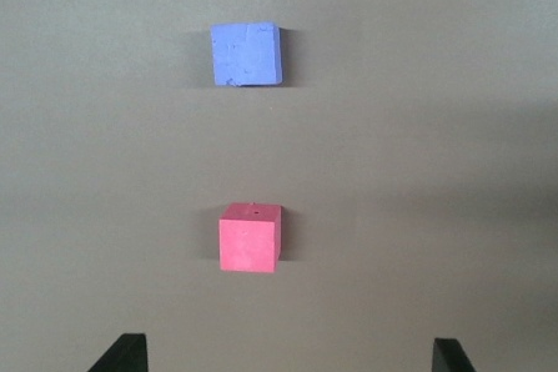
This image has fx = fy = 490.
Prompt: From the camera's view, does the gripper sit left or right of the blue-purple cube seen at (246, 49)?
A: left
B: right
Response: B

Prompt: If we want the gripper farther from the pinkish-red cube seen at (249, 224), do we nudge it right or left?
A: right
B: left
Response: A

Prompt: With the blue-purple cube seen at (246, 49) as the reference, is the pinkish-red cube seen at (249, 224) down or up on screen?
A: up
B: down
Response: B

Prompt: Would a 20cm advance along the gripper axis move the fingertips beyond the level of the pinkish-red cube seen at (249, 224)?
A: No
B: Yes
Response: A

